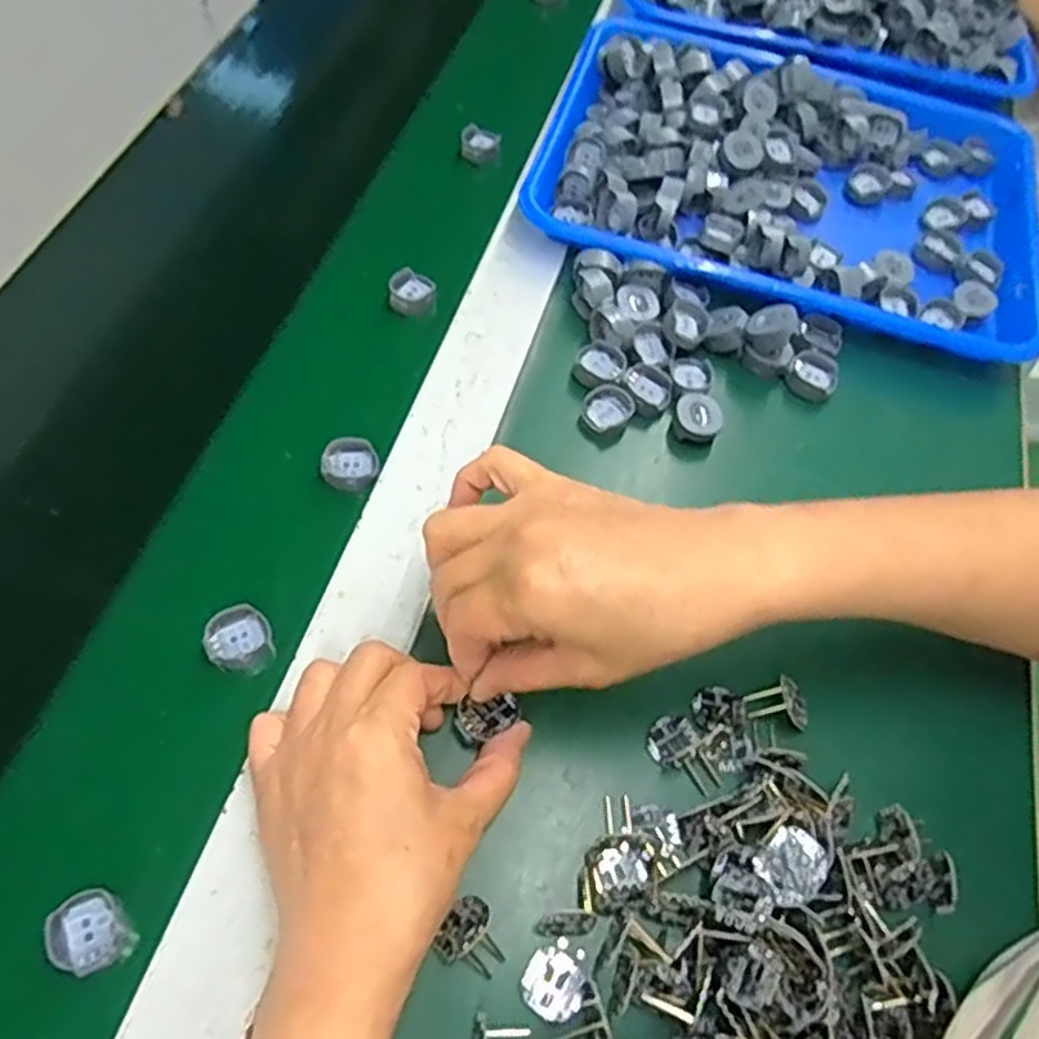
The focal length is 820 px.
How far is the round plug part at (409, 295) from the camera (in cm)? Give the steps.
Edges: (408, 267), (408, 317)
Actual span ~ 3.1 cm
Apparent span = 317 - 267 = 50 px
Distance from the camera = focal length * actual span / apparent span = 820 * 3.1 / 50 = 50.8 cm
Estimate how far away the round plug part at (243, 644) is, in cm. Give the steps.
Edges: (201, 641), (273, 641)
Actual span ~ 3.4 cm
Apparent span = 273 - 201 = 72 px
Distance from the camera = focal length * actual span / apparent span = 820 * 3.4 / 72 = 38.7 cm
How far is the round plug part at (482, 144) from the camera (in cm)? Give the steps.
Edges: (475, 123), (475, 165)
Actual span ~ 3.0 cm
Apparent span = 165 - 123 = 42 px
Distance from the camera = focal length * actual span / apparent span = 820 * 3.0 / 42 = 58.6 cm
